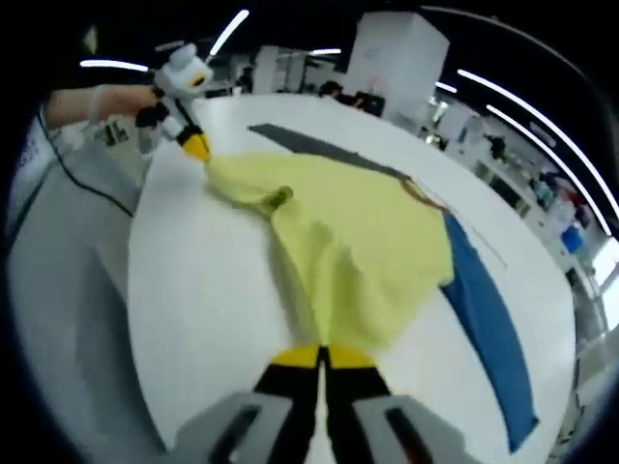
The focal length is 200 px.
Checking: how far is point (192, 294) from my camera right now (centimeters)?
roughly 16.3 centimeters

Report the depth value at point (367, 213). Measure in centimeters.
roughly 28.9 centimeters

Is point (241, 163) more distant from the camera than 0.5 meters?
no

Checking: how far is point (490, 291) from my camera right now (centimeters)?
roughly 22.9 centimeters

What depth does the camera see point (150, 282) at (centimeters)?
roughly 15.6 centimeters

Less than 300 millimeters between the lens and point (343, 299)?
yes

